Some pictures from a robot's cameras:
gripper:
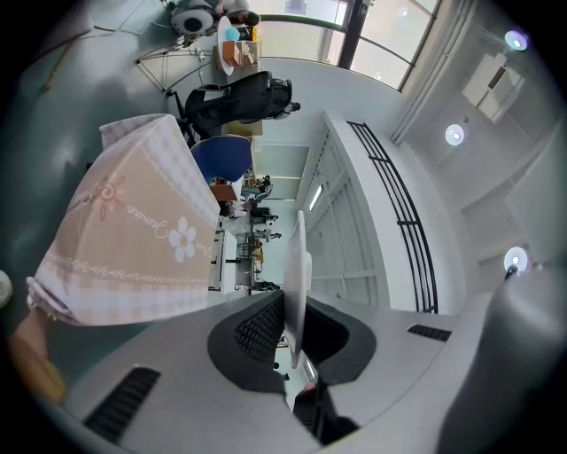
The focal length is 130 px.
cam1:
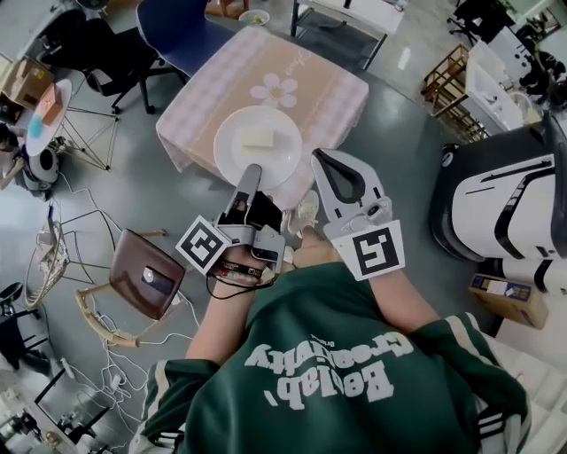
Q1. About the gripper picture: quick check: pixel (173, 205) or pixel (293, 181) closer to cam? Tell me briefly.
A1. Between pixel (173, 205) and pixel (293, 181), the one more in the foreground is pixel (173, 205).

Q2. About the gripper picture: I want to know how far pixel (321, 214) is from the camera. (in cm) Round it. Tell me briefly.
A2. Along the camera's viewing axis, pixel (321, 214) is 390 cm out.

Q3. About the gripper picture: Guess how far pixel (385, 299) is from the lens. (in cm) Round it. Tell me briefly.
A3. Pixel (385, 299) lies at roughly 126 cm from the camera.

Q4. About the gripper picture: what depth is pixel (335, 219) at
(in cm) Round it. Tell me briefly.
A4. The distance between the lens and pixel (335, 219) is 316 cm.

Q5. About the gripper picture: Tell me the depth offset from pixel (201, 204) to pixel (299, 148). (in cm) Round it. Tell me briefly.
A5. How much farther pixel (299, 148) is than pixel (201, 204) from the camera: 329 cm.

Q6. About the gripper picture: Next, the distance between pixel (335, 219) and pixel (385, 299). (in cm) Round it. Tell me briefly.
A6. The estimated distance from pixel (385, 299) to pixel (335, 219) is 216 cm.

